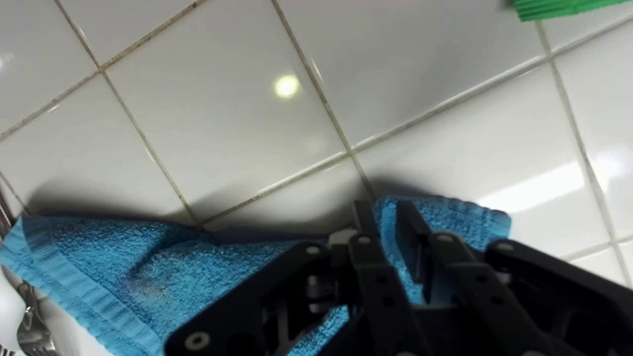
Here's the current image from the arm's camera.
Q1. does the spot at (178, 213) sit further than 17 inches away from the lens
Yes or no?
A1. No.

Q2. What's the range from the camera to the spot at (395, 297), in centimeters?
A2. Roughly 9.0 centimeters.

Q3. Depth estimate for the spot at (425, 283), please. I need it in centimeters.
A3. 13.1 centimeters.

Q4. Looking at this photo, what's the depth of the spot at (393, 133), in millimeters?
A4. The camera is 204 millimeters from the spot at (393, 133).

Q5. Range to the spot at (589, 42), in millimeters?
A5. Close to 177 millimeters.

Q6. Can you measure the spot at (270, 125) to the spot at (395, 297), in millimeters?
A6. Just about 145 millimeters.

